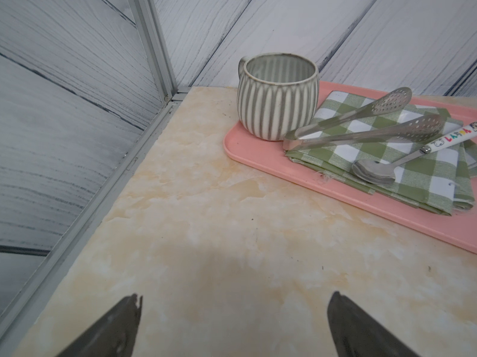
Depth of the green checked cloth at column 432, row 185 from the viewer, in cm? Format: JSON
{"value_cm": 19.6}
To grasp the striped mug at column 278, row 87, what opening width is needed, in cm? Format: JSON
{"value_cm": 9.6}
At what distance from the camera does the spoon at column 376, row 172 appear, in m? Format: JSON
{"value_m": 0.198}
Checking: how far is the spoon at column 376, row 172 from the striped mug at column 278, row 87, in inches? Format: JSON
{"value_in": 5.0}
